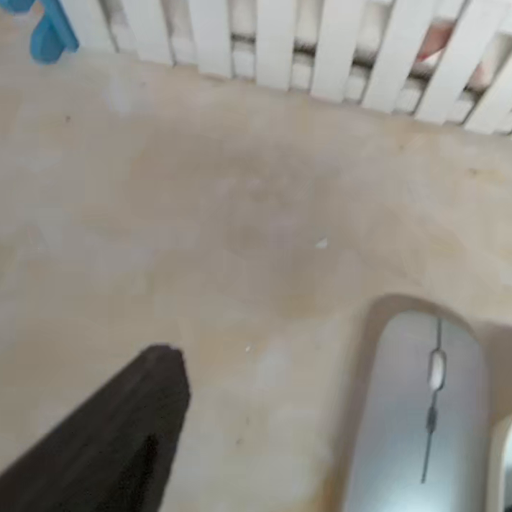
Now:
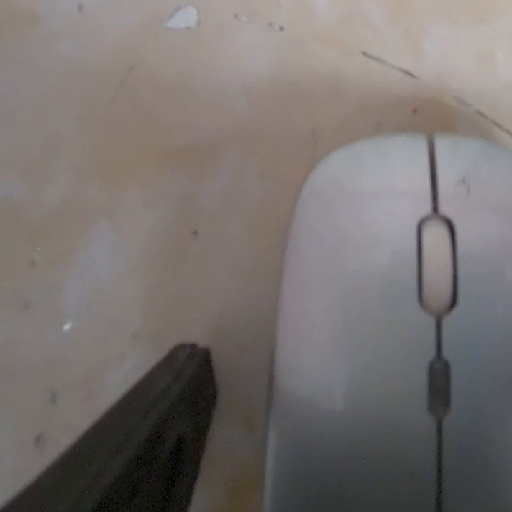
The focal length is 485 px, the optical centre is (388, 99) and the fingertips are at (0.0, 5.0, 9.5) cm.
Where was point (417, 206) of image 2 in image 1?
[431, 345]
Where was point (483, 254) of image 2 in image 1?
[448, 364]
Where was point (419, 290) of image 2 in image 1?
[423, 375]
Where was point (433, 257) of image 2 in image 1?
[435, 367]
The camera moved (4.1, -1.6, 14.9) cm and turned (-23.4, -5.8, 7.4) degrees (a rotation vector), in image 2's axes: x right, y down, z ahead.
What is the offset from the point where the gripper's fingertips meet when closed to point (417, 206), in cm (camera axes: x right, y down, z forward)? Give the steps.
Same point in image 1: (431, 345)
Lens distortion: small, but non-square pixels can throw off triangulation
Depth by eye: about 8.8 cm
Right of the camera: about 0.5 cm
Down from the camera: about 1.8 cm
From the fingertips = (right, down, depth) - fingertips = (0.5, 1.8, 8.8) - (0.0, 5.0, 9.5) = (0.5, -3.2, -0.7) cm
Between the fingers? no
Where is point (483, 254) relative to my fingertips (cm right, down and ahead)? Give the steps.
Same point in image 1: (448, 364)
Lens distortion: small, but non-square pixels can throw off triangulation
Depth by eye: about 8.7 cm
Right of the camera: about 1.7 cm
Down from the camera: about 2.6 cm
From the fingertips = (right, down, depth) - fingertips = (1.7, 2.6, 8.7) - (0.0, 5.0, 9.5) = (1.7, -2.4, -0.8) cm
Between the fingers? no
